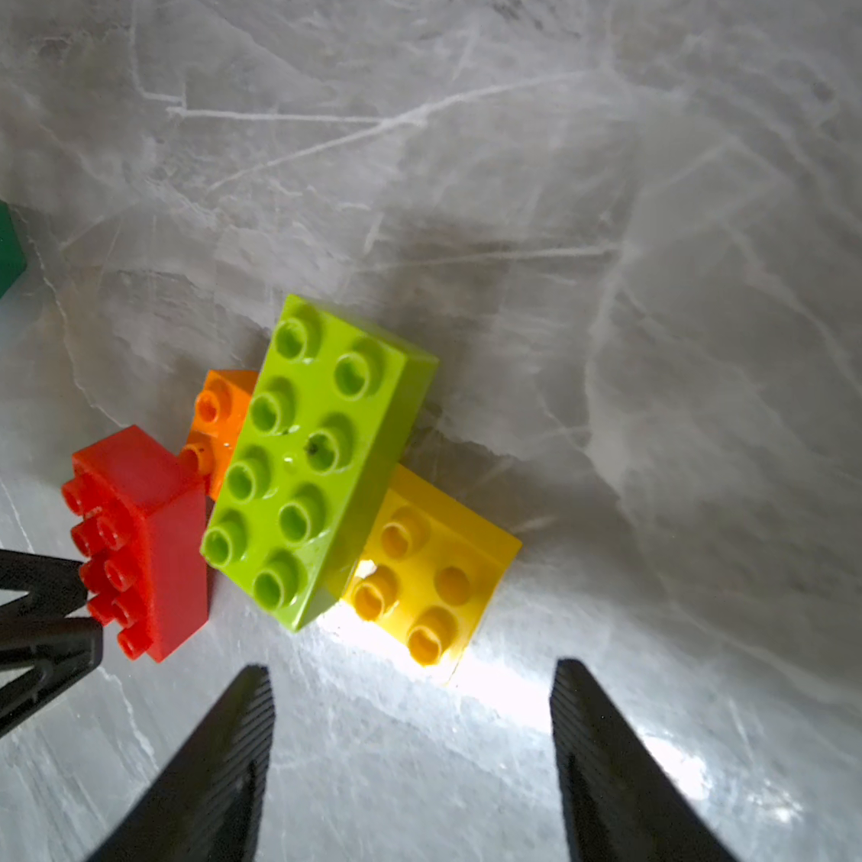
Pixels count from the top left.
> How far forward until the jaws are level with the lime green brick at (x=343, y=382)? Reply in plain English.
Counting only the direction the gripper points, the lime green brick at (x=343, y=382) is ahead of the jaw tips by 0.034 meters.
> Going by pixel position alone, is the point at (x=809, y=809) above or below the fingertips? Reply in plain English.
In the image, the point at (x=809, y=809) is below the fingertips.
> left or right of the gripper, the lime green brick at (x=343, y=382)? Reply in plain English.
In this image, the lime green brick at (x=343, y=382) sits on the gripper's left.
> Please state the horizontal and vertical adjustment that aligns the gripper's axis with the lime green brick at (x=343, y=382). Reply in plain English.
Aligning the claw with the lime green brick at (x=343, y=382) in the gripper's own frame takes 0.012 meters left and 0.044 meters up.
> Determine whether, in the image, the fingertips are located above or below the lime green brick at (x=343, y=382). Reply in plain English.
The fingertips appear below the lime green brick at (x=343, y=382) in the image.
